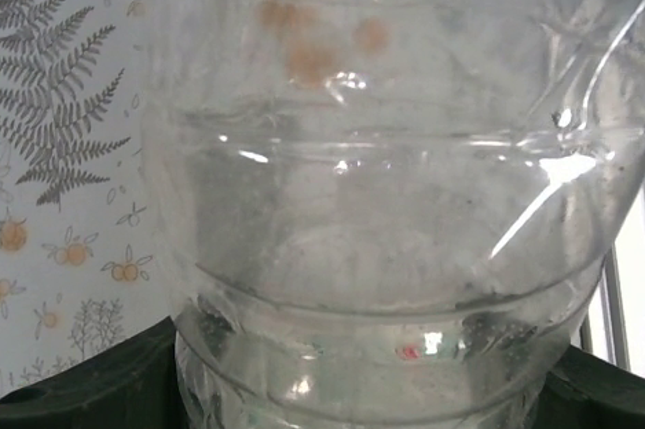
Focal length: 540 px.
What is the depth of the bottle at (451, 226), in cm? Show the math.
True size ~ 26.4 cm
Opposite edges: (156, 226), (618, 226)
Size in the image = 618 - 156 = 462 px
Distance = focal length * true size / size in the image = 540 * 26.4 / 462 = 30.9 cm
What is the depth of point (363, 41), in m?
0.302
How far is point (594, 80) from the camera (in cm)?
30.8
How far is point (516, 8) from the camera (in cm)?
30.8
